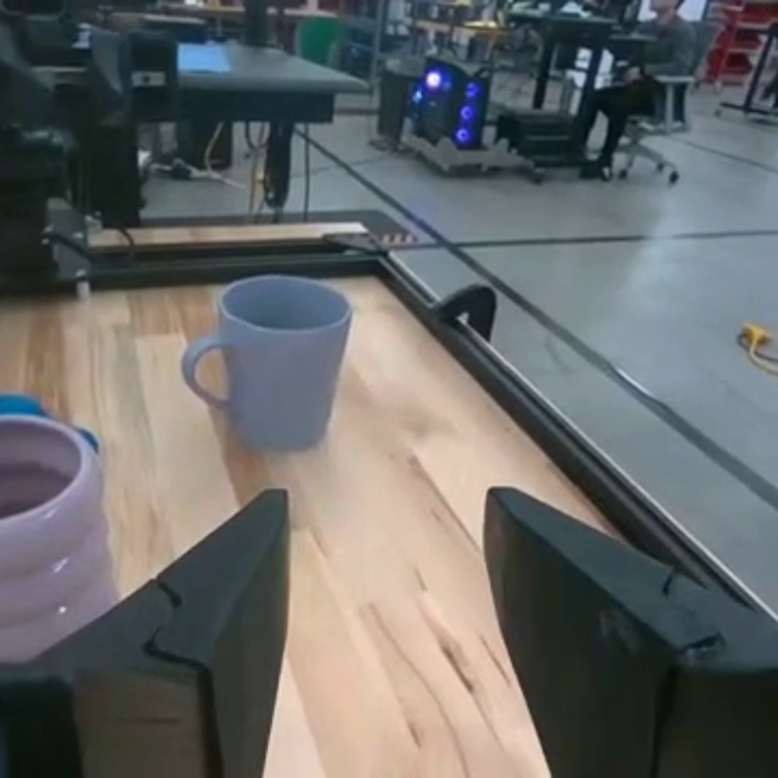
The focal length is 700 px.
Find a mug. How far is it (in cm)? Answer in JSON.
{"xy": [282, 333], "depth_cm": 42.8}
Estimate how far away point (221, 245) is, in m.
0.779
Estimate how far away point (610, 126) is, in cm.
458.3
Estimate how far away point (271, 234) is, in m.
0.840
